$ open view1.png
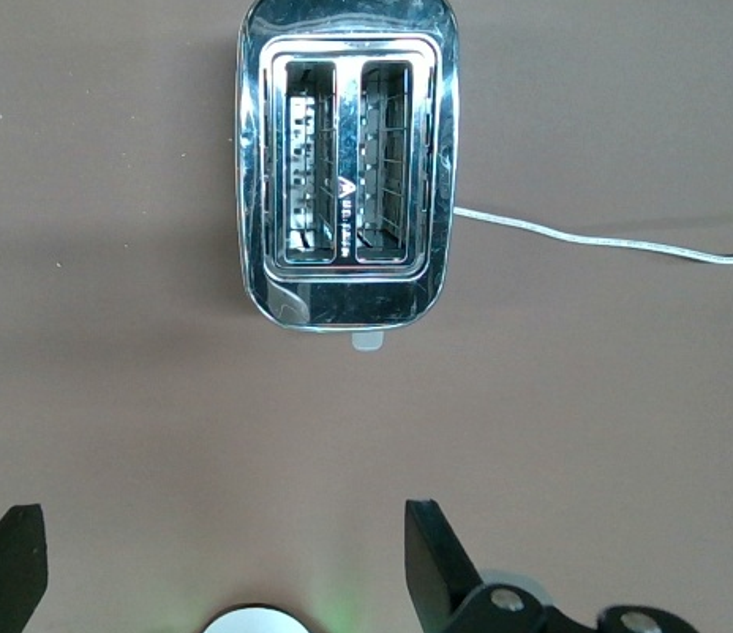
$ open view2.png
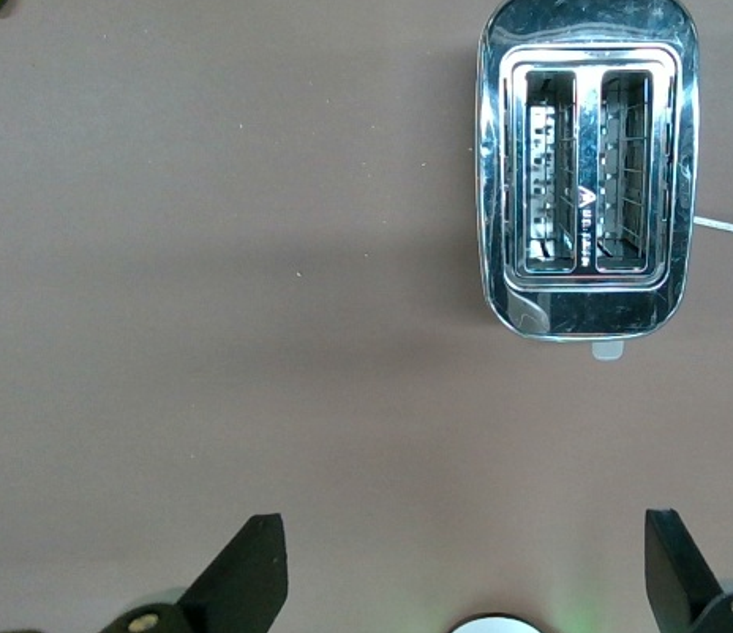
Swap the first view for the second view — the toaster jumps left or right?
right
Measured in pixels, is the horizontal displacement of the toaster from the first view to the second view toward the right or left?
right
